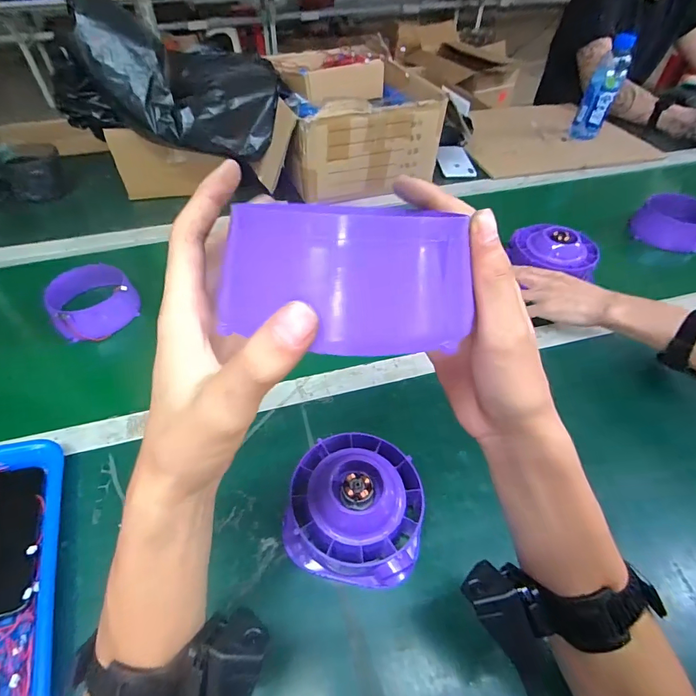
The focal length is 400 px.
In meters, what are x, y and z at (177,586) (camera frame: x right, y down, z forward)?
(-0.093, 0.129, 0.207)

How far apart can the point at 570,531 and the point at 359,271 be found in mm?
198

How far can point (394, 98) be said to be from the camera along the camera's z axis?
0.905 m

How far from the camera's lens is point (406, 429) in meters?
0.499

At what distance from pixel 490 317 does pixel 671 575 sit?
394 millimetres

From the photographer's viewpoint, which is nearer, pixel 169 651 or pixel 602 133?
pixel 169 651

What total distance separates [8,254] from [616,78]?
1.357 metres

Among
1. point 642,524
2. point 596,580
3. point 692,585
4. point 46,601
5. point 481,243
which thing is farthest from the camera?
point 642,524

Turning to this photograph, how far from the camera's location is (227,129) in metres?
0.682

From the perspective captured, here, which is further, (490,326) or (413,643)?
(413,643)

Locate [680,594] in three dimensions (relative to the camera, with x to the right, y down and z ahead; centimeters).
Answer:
(30.9, 23.2, 38.9)

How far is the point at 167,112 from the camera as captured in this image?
65.3 centimetres

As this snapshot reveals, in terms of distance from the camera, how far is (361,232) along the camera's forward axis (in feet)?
0.553

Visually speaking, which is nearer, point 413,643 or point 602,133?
point 413,643

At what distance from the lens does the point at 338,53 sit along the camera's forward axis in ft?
2.999

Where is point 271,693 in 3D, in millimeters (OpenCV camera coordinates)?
(-66, 289, 325)

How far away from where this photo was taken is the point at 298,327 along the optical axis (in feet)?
0.464

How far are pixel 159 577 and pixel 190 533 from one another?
0.027 meters

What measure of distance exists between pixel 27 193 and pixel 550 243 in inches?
40.24

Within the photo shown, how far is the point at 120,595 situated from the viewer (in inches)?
7.75

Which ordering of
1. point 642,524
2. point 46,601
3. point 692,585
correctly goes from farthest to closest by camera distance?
point 642,524
point 692,585
point 46,601

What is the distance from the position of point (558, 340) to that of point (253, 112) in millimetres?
650

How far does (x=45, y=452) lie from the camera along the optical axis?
0.416m
